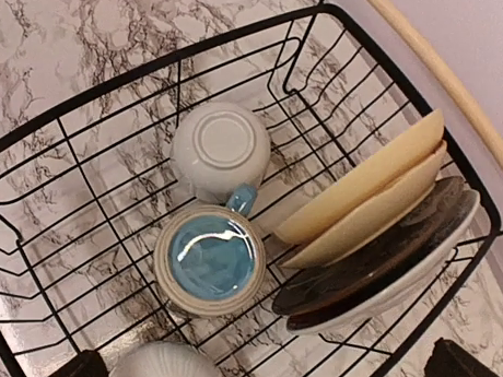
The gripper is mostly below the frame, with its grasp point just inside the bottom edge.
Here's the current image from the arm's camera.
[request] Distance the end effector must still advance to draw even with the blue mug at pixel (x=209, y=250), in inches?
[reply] About 6.2 inches.
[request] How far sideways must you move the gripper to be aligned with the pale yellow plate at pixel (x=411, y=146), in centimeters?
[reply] Right 10.7 centimeters.
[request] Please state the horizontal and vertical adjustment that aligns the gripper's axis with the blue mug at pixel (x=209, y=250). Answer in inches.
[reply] Left 1.5 inches, down 3.0 inches.
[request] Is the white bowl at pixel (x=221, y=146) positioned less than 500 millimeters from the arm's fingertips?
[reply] Yep.
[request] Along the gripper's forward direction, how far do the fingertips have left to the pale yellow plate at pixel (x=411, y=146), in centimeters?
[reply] About 18.1 centimeters.
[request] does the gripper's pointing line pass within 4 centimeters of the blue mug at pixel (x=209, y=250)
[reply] Nope.
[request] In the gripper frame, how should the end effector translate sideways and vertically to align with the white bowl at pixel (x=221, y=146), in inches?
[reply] Left 1.6 inches, down 1.7 inches.
